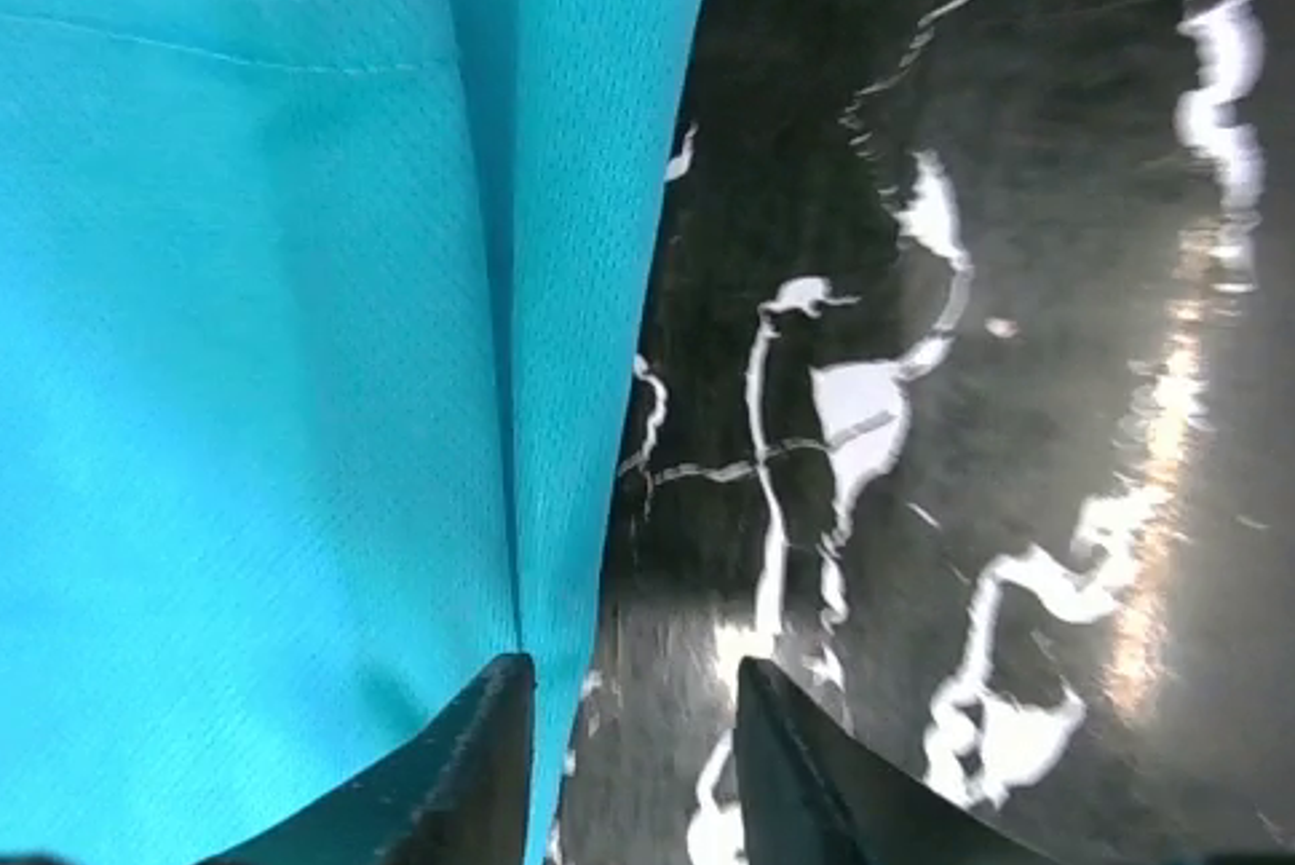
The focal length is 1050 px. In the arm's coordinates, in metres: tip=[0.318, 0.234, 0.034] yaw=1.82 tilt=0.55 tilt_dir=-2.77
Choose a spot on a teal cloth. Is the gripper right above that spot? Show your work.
Teal cloth: at (218, 220)
Spot straight below the gripper: (640, 629)
Gap right in the picture ≈ -0.055 m
Gap up in the picture ≈ 0.064 m
Picture right, in the arm's axes = (cos(yaw), sin(yaw)) = (cos(1.82), sin(1.82)) = (-0.247, 0.969)
Picture up, in the arm's axes = (-sin(yaw), cos(yaw)) = (-0.969, -0.247)
Move = gap right · picture right + gap up · picture up = -0.055 · (-0.247, 0.969) + 0.064 · (-0.969, -0.247) = (-0.048, -0.069) m
New position = tip + move = (0.318, 0.234) + (-0.048, -0.069) = (0.270, 0.165) m
Distance to move = √((-0.048)² + (-0.069)²) = 0.084 m
Lined up (within 0.02 m)? 0.084 ≥ 0.02, so no
